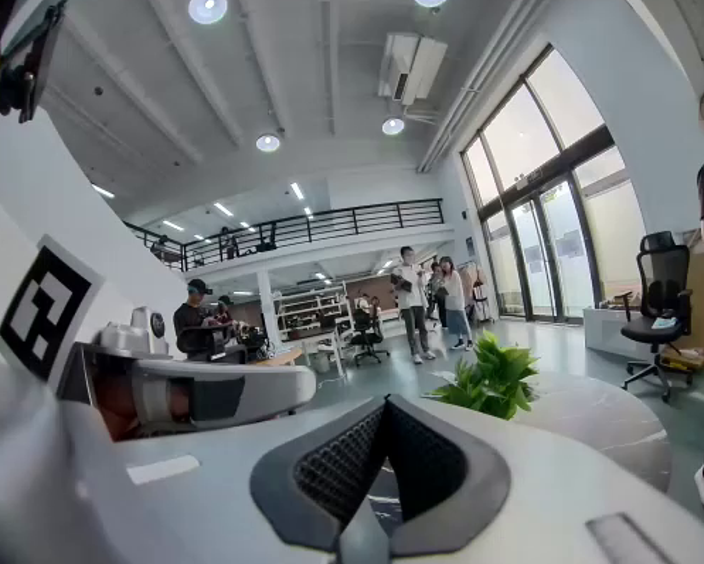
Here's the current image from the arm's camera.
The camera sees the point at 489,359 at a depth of 37.9cm.
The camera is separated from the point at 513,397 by 32.2cm.
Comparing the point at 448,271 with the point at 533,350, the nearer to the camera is the point at 533,350.
